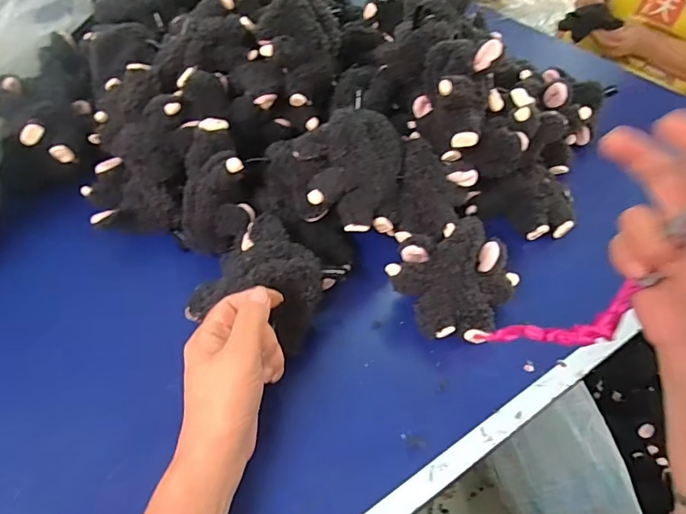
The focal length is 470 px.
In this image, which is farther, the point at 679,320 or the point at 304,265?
the point at 304,265

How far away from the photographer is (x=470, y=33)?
608 millimetres

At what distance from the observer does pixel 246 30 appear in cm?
51.4

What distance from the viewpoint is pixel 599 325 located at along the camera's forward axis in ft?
1.085

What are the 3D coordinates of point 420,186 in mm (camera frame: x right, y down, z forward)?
(78, -71, 468)

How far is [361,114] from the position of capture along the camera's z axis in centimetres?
46.6

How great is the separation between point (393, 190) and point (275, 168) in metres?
0.122

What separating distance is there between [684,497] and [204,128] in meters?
0.472

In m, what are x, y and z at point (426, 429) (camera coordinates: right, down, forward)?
(0.069, 0.142, 0.384)

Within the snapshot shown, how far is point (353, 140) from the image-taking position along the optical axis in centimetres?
44.5

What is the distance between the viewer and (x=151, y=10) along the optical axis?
583 mm

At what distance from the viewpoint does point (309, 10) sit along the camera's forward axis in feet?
1.646

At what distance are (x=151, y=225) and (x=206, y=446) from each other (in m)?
0.279

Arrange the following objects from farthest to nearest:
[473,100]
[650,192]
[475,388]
1. [473,100]
2. [475,388]
3. [650,192]

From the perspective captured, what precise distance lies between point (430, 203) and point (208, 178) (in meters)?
0.220

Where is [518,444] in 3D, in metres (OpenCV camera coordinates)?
(0.295, 0.316, 0.783)

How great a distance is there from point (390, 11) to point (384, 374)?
47.2 centimetres

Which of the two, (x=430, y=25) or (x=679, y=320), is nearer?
(x=679, y=320)

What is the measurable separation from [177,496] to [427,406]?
0.205 metres

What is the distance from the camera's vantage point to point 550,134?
1.646ft

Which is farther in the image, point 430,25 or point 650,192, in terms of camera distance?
point 430,25

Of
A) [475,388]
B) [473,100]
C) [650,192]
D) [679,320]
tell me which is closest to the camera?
[679,320]

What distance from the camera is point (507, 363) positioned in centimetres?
41.3
